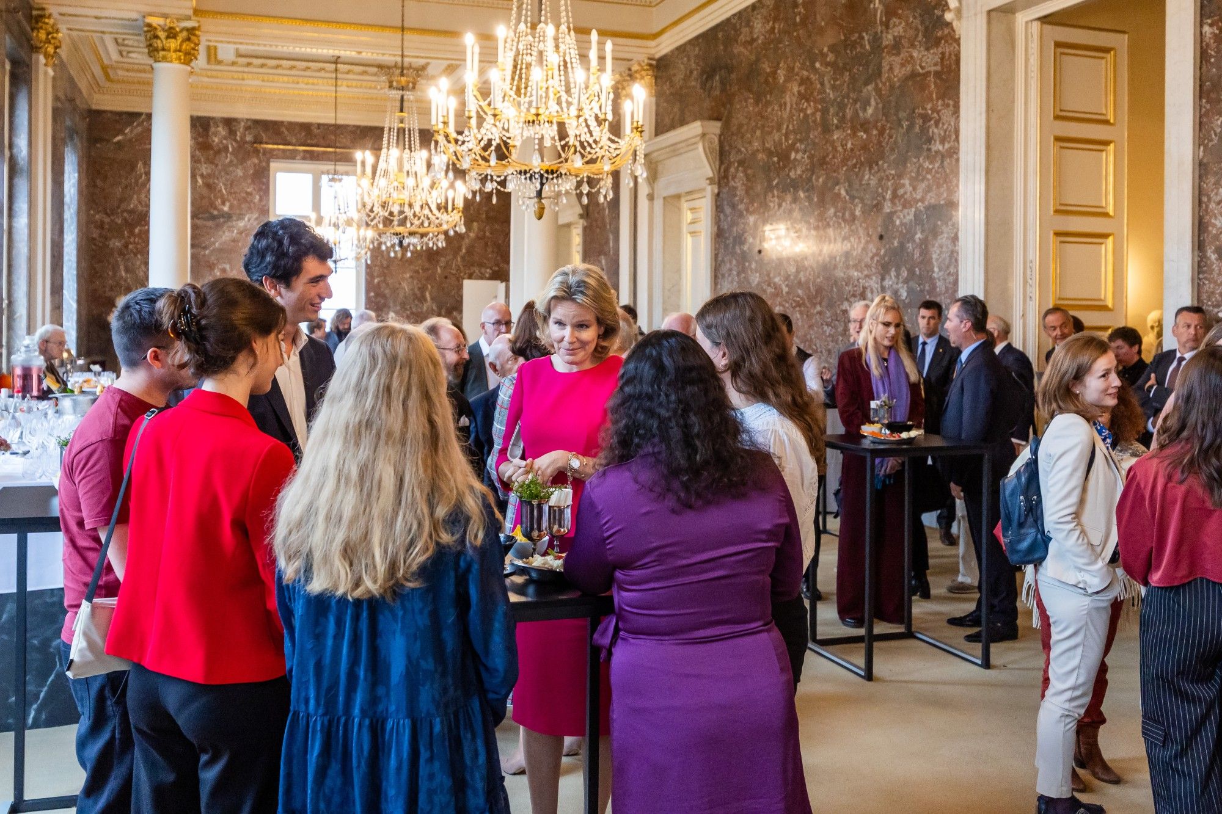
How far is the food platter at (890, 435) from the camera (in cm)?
563.7
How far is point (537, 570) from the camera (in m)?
2.689
